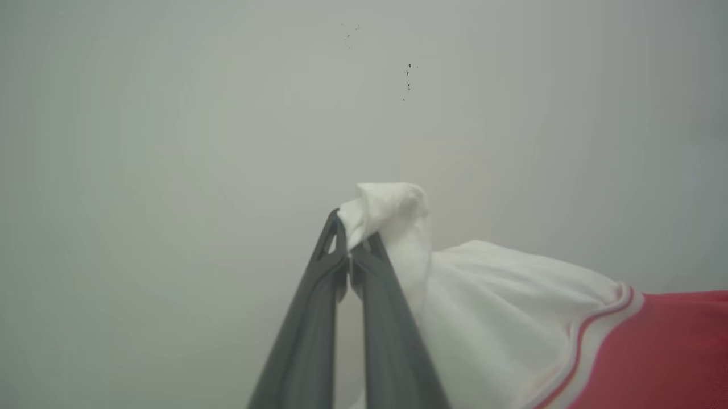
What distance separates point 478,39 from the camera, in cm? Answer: 51.1
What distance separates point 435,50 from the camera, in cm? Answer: 49.5
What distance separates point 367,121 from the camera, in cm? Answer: 45.6
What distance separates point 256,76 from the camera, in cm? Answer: 39.9
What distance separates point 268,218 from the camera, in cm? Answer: 44.5
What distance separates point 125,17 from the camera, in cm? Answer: 35.2
